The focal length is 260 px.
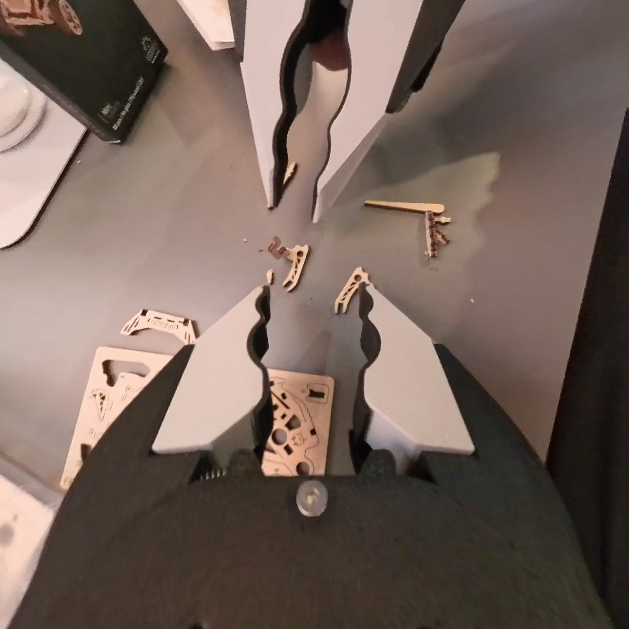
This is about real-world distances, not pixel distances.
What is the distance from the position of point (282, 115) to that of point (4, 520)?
0.934 ft

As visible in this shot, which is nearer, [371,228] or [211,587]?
[211,587]

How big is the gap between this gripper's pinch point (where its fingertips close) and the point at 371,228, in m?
0.068

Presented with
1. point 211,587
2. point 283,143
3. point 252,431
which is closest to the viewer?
point 211,587

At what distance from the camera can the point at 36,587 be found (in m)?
0.042

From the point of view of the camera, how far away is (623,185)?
173mm

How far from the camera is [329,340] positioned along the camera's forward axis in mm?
173

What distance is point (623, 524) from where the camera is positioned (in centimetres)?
13.9

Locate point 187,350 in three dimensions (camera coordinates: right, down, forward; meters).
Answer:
(-0.043, 0.012, 0.089)

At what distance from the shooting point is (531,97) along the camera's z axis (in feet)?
0.626

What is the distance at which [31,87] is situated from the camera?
9.00 inches

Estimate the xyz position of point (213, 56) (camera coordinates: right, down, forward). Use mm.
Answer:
(-87, -222, 228)

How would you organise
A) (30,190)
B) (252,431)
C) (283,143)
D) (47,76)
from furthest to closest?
(30,190)
(47,76)
(283,143)
(252,431)

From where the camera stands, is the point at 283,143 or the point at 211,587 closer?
the point at 211,587

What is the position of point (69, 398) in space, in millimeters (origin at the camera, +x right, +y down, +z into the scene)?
(-169, 58, 182)

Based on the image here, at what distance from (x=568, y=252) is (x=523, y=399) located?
3.89 inches

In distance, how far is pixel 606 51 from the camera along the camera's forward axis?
19.1cm

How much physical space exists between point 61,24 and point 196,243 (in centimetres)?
15.2

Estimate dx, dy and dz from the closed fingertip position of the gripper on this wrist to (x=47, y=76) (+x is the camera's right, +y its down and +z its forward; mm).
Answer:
(-171, -137, 17)

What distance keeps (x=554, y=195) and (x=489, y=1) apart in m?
0.173

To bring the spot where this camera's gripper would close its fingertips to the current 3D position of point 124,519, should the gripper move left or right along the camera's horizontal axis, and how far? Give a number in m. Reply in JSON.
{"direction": "left", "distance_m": 0.036}

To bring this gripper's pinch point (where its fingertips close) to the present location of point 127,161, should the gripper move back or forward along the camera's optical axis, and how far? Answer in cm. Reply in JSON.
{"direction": "forward", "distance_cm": 6.4}

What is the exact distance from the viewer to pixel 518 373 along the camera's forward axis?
6.22 inches

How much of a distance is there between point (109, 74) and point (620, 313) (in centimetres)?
37.9

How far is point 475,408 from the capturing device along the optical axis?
0.230ft

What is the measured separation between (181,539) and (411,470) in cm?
5.1

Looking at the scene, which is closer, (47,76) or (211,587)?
(211,587)
